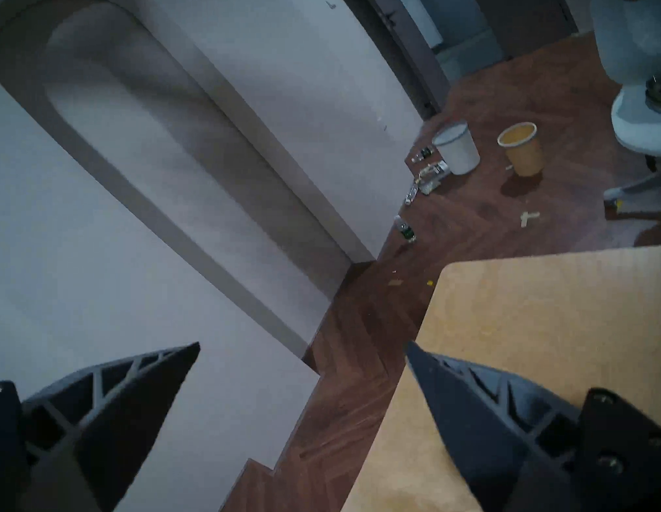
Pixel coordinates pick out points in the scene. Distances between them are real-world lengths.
- point (225, 7)–point (41, 344) distance: 178 centimeters
- farther target (point (225, 7), point (510, 367)): point (225, 7)
- point (141, 190) camera depth: 128 centimeters
- point (576, 366) depth: 30 centimeters
- nearer the camera, point (41, 344) or point (533, 193): point (41, 344)
- point (89, 169) depth estimate: 113 centimeters
